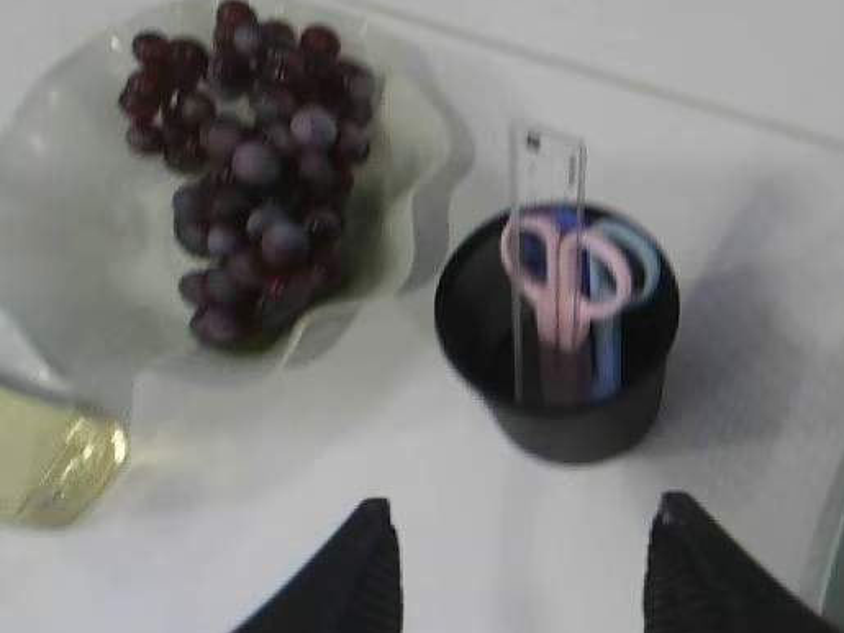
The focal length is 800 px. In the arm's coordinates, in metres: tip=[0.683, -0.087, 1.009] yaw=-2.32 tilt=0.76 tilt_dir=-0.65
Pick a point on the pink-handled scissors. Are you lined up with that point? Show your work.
Pink-handled scissors: pixel (566, 284)
Where the gripper would land if lowered straight down: (565, 588)
Error right in the picture: about 0.006 m
Error up in the picture: about 0.100 m
Picture right, in the arm's axes = (cos(yaw), sin(yaw)) = (cos(-2.32), sin(-2.32)) = (-0.681, -0.732)
Picture up, in the arm's axes = (-sin(yaw), cos(yaw)) = (0.732, -0.681)
Move = error right * picture right + error up * picture up = 0.006 * (-0.681, -0.732) + 0.100 * (0.732, -0.681) = (0.069, -0.072) m
New position = tip + move = (0.683, -0.087) + (0.069, -0.072) = (0.752, -0.159) m
Length of the move = sqrt(0.069^2 + (-0.072)^2) = 0.100 m
Lined up (within 0.02 m)? 0.100 >= 0.02, so no
